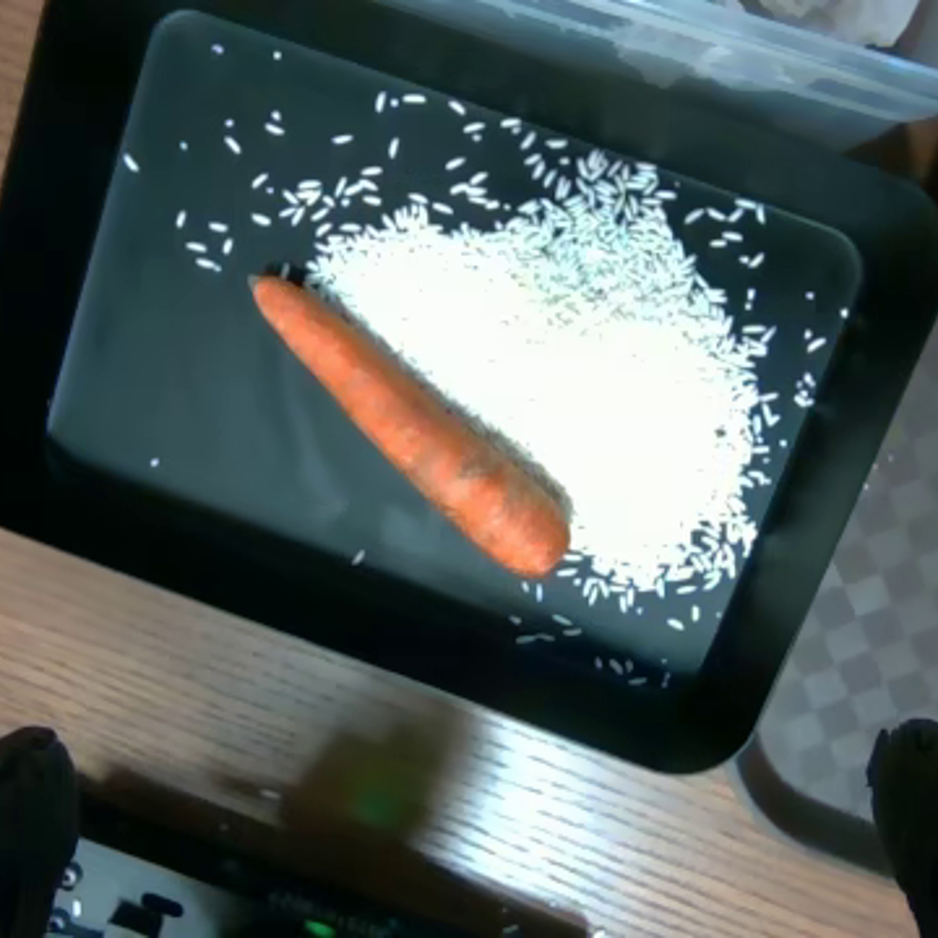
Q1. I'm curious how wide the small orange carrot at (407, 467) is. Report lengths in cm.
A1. 2.5 cm.

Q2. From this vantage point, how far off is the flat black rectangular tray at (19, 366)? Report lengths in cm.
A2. 28.4 cm.

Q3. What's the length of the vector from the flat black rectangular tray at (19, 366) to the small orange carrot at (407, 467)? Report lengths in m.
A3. 0.137 m.

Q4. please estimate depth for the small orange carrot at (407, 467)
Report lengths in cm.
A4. 27.4 cm.

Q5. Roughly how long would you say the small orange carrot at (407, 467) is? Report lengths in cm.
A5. 13.4 cm.

